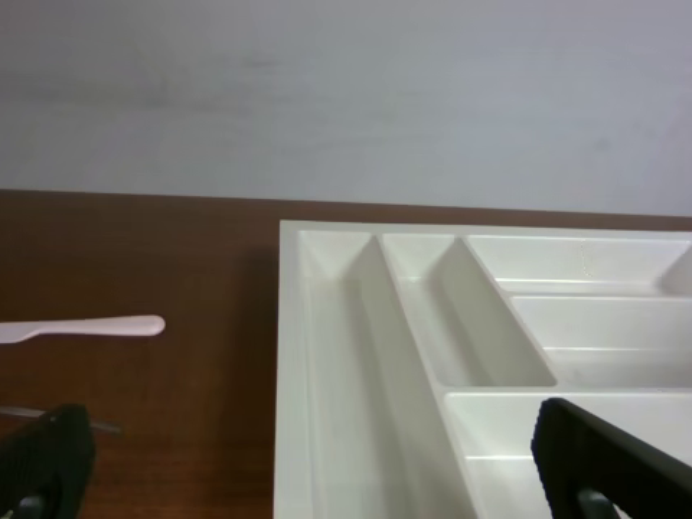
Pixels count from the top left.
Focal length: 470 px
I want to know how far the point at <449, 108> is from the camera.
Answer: 0.59 m.
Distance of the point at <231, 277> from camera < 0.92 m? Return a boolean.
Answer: True
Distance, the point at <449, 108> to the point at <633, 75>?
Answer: 0.23 m.
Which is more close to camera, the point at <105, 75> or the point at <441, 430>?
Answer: The point at <441, 430>.
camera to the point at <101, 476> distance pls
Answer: 0.26 m.
